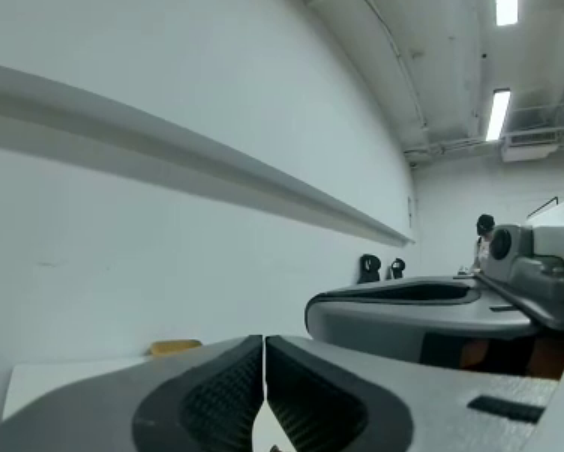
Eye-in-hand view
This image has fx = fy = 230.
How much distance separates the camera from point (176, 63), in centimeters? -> 61
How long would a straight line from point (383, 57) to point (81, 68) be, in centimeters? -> 273
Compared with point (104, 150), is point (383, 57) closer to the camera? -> No
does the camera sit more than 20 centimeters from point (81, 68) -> Yes
